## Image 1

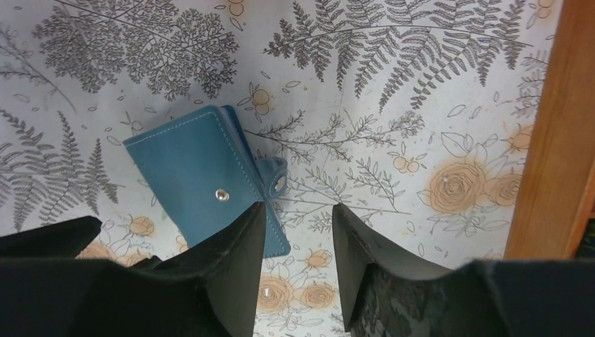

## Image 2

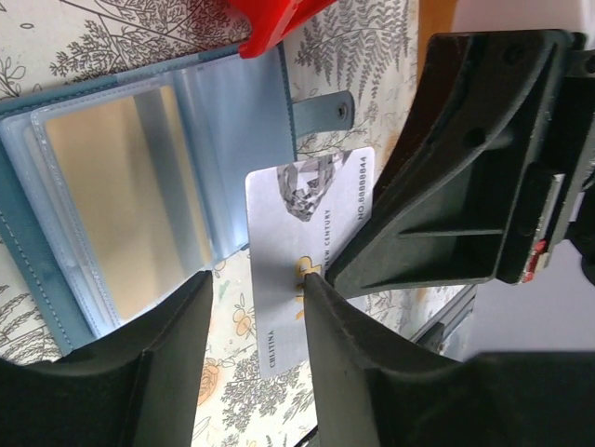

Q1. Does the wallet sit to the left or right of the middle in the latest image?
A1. left

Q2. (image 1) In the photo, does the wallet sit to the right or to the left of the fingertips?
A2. left

